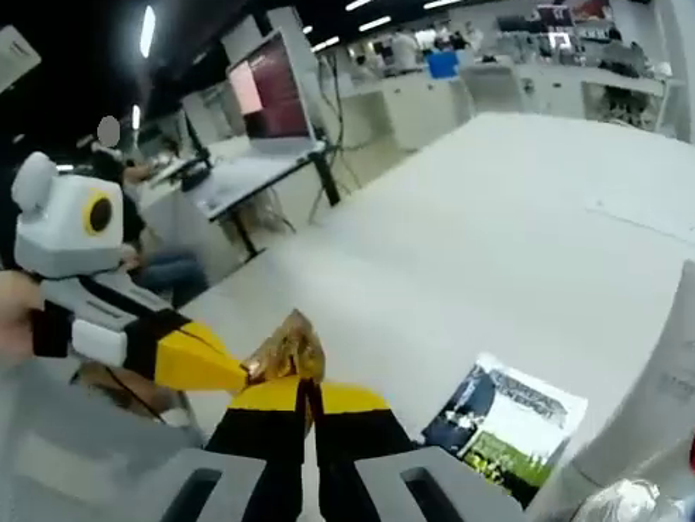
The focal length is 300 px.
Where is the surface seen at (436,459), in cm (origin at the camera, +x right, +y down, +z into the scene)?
(2.3, 4.7, 5.8)

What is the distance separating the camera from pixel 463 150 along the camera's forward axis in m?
0.684

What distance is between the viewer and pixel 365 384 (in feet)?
0.890

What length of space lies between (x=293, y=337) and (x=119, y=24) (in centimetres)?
354.9

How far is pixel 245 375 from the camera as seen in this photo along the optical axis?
14.0 cm

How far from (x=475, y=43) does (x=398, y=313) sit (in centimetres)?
485.4

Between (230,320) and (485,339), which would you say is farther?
(230,320)

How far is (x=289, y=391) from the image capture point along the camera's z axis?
9.6 cm

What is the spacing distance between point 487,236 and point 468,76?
69.01 inches

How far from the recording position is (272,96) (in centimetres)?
55.0

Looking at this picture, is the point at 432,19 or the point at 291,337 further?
the point at 432,19

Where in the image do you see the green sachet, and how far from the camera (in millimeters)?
(506, 423), 190 millimeters

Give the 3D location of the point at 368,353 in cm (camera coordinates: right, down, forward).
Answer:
(2.3, 9.6, 30.2)

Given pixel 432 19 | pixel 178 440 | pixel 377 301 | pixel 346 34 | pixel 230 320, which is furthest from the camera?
pixel 346 34

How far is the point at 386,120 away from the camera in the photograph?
3050 millimetres

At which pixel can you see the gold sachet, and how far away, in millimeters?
(288, 349), 138 millimeters

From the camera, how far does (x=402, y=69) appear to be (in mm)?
3691

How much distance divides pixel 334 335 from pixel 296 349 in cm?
20.4

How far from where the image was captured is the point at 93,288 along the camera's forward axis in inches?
5.65
